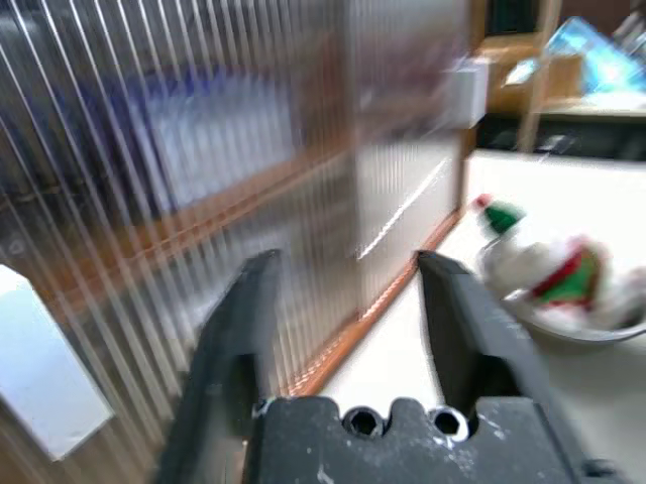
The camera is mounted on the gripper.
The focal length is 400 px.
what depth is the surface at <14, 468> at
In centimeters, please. 13.6 cm
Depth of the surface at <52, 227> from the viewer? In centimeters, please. 13.5 cm
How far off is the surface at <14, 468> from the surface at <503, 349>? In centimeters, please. 16.5 cm
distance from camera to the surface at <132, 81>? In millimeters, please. 148 mm
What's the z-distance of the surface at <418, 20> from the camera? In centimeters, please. 31.9 cm
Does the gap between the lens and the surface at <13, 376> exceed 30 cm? nope
